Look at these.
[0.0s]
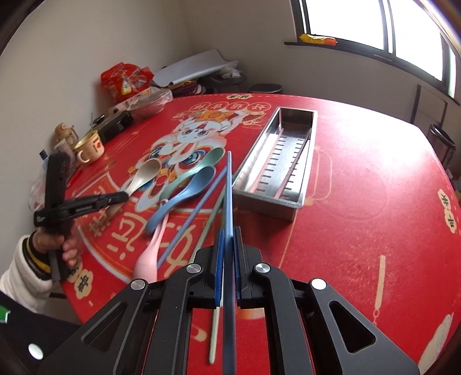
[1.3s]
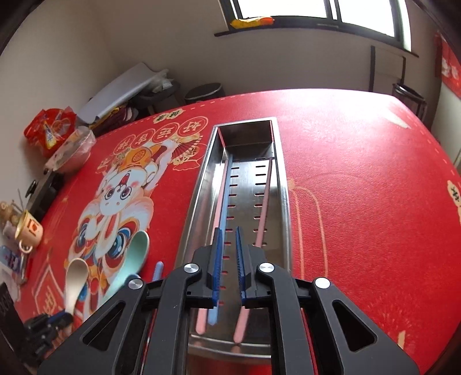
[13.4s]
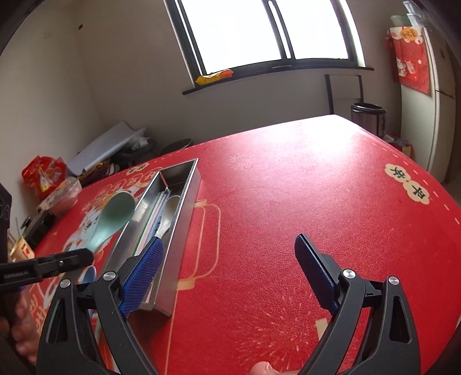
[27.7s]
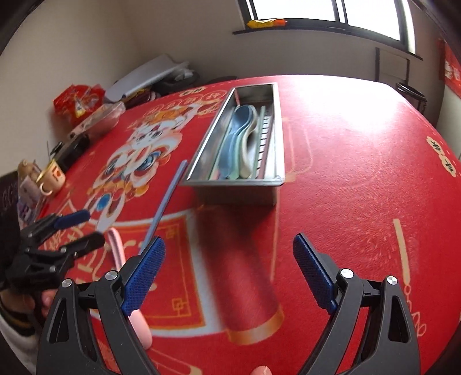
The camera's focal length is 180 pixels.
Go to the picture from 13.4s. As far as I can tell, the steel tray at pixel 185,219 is 0.234 m from the camera.
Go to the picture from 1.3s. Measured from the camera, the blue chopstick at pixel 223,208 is 0.213 m away.
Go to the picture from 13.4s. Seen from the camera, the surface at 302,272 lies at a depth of 0.146 m.
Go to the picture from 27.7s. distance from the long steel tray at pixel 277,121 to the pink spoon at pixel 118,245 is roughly 0.247 m
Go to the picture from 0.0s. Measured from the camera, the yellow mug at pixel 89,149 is 0.437 m away.
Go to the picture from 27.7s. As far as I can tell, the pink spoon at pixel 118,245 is 0.178 m from the camera.
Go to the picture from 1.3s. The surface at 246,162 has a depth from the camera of 0.255 m.
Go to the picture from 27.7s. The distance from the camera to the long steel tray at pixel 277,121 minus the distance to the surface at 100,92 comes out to -0.428 m.
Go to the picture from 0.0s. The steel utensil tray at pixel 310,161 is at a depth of 0.232 m.
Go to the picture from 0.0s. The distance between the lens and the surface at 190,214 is 0.251 m.
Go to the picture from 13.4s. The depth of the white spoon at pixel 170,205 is 0.273 m.
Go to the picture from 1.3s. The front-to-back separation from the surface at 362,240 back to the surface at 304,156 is 0.092 m.
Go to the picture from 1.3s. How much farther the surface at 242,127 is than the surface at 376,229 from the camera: 0.117 m.
